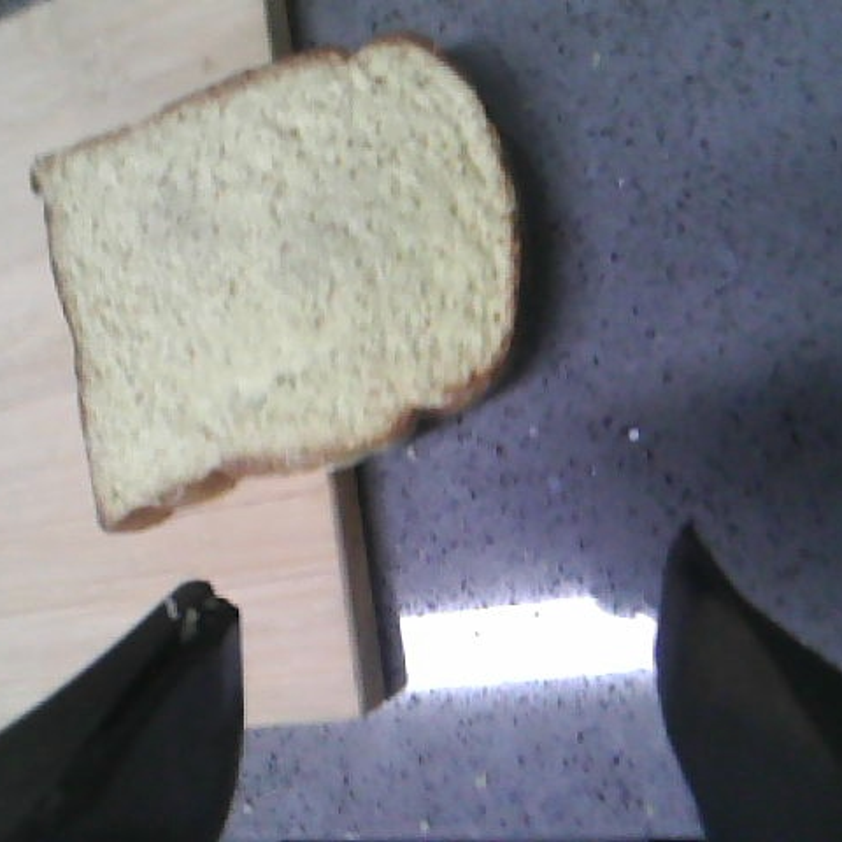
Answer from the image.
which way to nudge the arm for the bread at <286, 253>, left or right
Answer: Left
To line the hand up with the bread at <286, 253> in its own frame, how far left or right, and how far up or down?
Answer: Left 43 millimeters, up 24 millimeters
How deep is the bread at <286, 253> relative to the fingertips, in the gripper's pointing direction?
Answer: 147 millimeters
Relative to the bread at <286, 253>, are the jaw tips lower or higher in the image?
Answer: Lower
